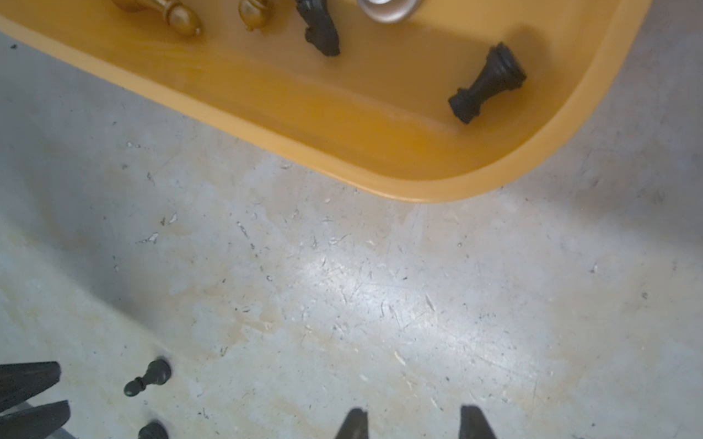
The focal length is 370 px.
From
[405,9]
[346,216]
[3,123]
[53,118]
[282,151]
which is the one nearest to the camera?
[282,151]

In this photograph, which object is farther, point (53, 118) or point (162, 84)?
point (53, 118)

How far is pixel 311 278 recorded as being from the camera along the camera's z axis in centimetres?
20.3

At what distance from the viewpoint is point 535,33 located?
0.409ft

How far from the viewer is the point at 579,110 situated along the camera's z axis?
0.242ft

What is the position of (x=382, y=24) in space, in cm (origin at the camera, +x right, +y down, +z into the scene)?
(1.4, -7.6, 15.2)

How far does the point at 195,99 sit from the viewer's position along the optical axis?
124 mm

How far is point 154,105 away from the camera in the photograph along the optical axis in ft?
0.744

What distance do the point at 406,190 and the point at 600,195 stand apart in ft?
0.284

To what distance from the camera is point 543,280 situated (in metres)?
0.146

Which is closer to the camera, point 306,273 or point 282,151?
point 282,151

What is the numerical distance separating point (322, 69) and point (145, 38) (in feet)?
0.277

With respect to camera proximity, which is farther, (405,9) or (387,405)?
(387,405)

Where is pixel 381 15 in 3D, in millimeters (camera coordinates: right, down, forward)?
(12, -75, 141)

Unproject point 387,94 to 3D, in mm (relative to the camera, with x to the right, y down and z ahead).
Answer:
(16, -50, 157)

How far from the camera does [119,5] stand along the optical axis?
7.52 inches

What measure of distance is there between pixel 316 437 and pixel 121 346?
0.155m

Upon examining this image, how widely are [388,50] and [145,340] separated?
238mm

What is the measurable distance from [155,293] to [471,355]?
0.199 metres

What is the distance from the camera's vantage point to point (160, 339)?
26.9 cm

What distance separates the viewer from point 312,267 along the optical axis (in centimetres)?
20.1

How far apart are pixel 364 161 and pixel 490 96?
59mm

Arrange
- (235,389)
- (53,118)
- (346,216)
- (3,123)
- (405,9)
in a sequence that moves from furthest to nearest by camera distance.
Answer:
1. (3,123)
2. (53,118)
3. (235,389)
4. (346,216)
5. (405,9)
